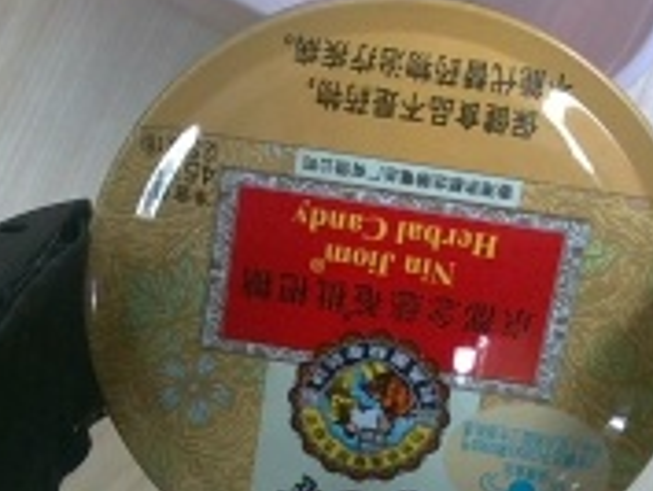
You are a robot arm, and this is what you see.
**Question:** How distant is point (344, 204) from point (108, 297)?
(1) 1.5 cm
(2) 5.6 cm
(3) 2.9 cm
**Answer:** 3

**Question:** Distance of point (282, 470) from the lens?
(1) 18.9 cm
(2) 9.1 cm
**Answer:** 2

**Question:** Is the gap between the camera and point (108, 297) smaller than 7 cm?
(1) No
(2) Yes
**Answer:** 1

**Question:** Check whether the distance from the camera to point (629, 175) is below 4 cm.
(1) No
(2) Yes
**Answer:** 1

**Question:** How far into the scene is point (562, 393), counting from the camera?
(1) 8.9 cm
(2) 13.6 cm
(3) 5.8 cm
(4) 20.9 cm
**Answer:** 1

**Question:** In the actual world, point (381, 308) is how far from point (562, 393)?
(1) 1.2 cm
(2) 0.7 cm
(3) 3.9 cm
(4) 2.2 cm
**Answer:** 4

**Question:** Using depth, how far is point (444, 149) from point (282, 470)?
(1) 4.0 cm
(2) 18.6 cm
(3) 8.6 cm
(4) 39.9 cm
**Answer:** 1

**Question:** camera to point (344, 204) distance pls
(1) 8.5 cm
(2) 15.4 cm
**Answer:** 1

